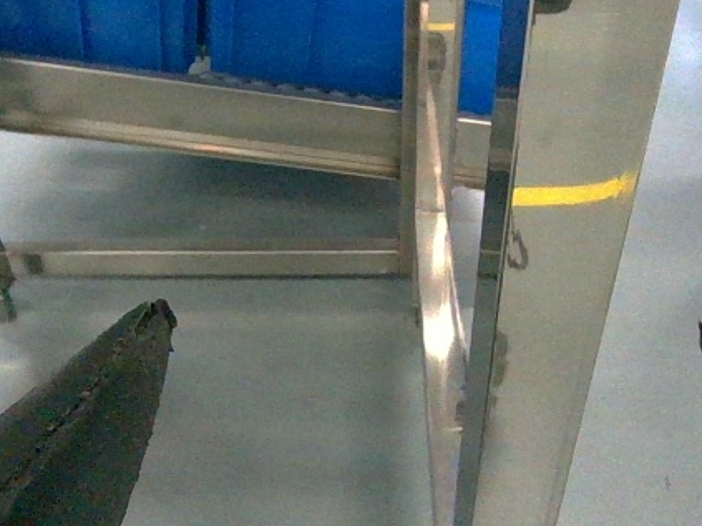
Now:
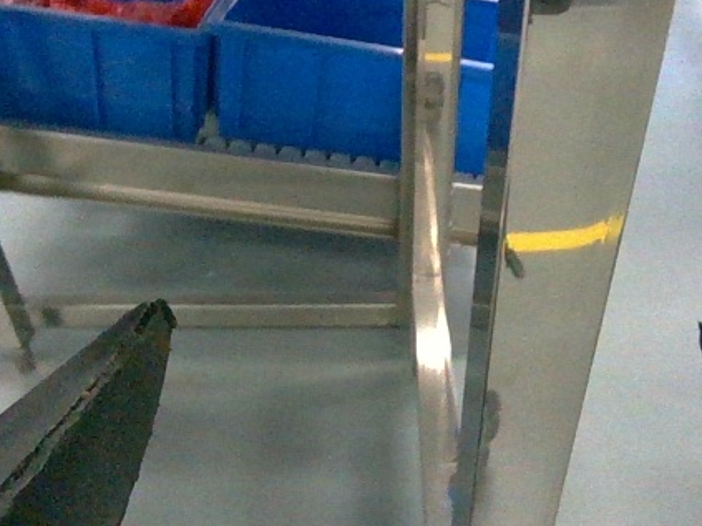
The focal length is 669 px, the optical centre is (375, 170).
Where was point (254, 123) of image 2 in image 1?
[248, 57]
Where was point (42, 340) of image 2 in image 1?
[23, 289]
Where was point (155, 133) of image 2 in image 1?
[143, 67]
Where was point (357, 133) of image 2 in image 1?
[357, 67]
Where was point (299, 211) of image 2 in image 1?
[296, 150]
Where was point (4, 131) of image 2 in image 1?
out of view
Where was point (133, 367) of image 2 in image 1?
on the gripper
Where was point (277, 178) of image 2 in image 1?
[273, 112]
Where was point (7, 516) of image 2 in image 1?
on the gripper
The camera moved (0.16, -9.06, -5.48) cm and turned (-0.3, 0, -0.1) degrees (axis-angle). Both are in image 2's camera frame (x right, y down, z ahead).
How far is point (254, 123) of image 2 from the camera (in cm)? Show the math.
Match in image 1: (248, 57)
Lens distortion: small
Without the rotation = (248, 57) rotated by (0.3, 0, 0.1) degrees = (248, 53)
Shift in y = 53 − 123 = -70 px
Pixels from centre = 53 − 170 = -117 px
Depth = (focal length × move down − pixels from centre × move ahead) ÷ shift = (669 × (-9.06) − (-117) × (-5.48)) ÷ (-70) = (-6061.14 − 641.16) ÷ (-70) = -6702.3 ÷ (-70) = 95.7 cm
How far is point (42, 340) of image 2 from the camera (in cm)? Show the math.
Match in image 1: (23, 289)
Lens distortion: small
Without the rotation = (23, 289) rotated by (0.3, 0, 0.1) degrees = (23, 285)
Shift in y = 285 − 340 = -55 px
Pixels from centre = 285 − 170 = 115 px
Depth = (focal length × move down − pixels from centre × move ahead) ÷ shift = (669 × (-9.06) − 115 × (-5.48)) ÷ (-55) = (-6061.14 − (-630.2)) ÷ (-55) = -5430.94 ÷ (-55) = 98.7 cm
